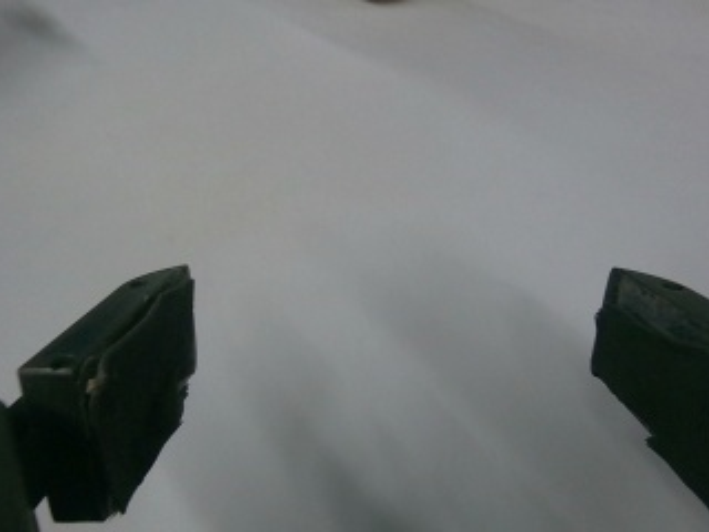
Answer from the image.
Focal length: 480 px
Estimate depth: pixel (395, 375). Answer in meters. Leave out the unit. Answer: 0.147
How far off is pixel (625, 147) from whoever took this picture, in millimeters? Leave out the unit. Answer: 199
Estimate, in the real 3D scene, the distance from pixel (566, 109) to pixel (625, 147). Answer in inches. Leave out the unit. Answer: 1.3
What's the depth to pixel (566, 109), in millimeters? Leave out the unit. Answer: 217
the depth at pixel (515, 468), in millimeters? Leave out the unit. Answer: 128
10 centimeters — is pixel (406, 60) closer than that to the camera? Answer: No.
